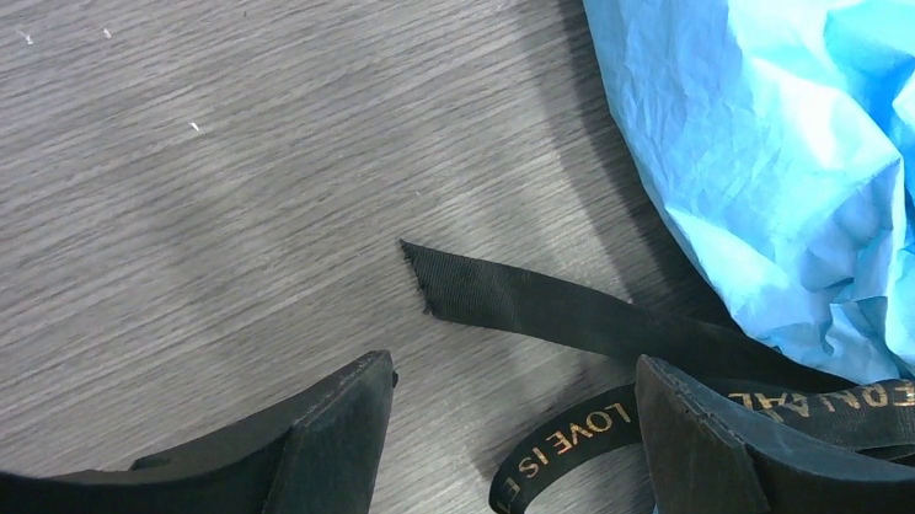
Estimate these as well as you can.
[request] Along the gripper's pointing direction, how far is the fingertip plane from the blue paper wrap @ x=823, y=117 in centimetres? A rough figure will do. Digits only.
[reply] 4
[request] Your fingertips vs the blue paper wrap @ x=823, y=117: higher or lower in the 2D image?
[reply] lower
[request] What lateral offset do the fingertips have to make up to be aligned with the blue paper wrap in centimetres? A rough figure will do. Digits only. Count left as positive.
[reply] -8
